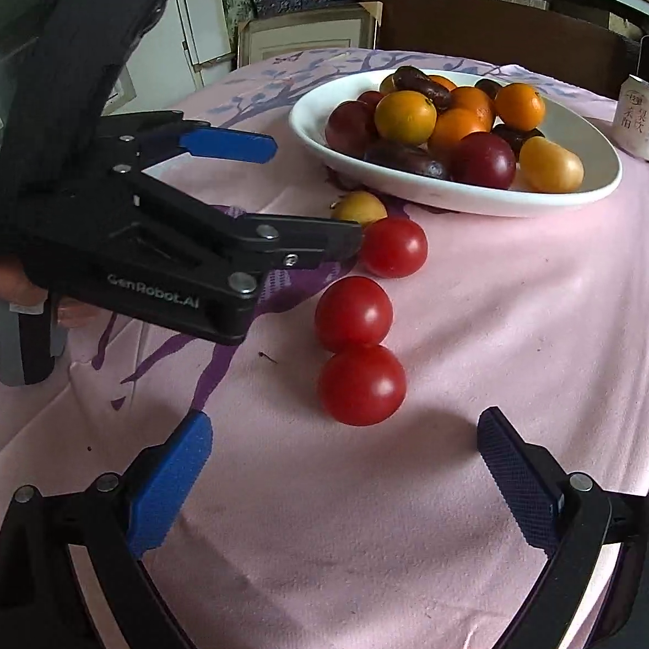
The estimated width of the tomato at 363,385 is 3.0 cm.
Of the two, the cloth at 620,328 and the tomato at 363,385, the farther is the cloth.
